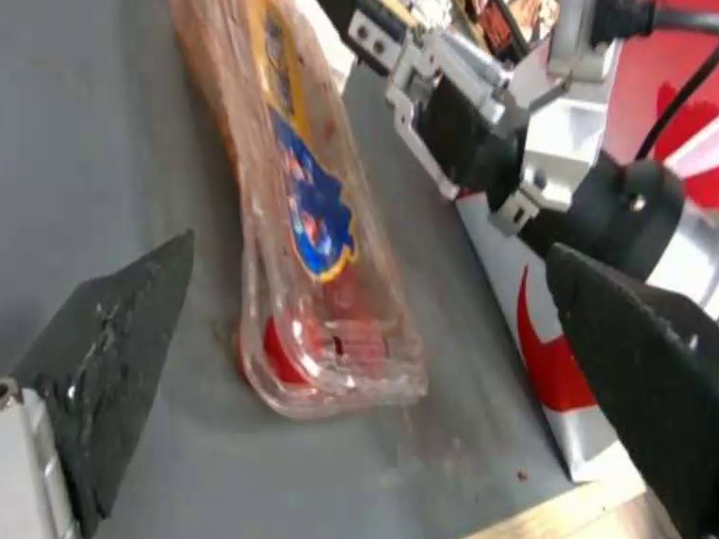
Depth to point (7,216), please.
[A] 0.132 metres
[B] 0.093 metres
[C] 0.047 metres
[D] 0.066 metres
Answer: A
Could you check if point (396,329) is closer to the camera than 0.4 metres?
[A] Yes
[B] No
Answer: A
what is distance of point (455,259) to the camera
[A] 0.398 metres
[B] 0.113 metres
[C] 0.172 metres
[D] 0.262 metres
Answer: A
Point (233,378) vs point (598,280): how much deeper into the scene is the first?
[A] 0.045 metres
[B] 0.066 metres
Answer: B
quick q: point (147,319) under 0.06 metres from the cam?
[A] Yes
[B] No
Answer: B
